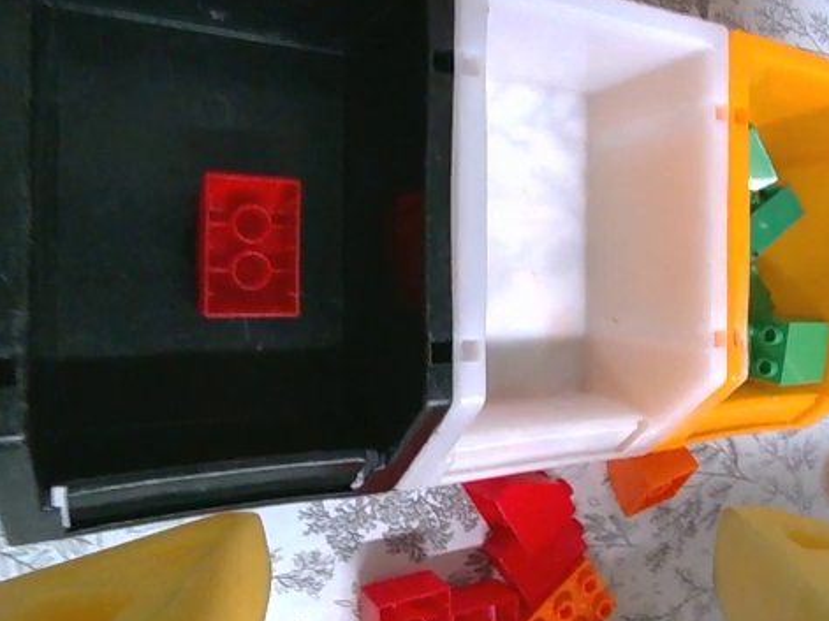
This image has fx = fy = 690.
[request] If you kept only the pixel columns with index above width / 2, would the red lego at (250, 243) still be visible?
[reply] No
[request] In the camera's view, shifting the gripper which way, left or right, would narrow the sideways gap to the red lego at (250, 243)?
[reply] Left
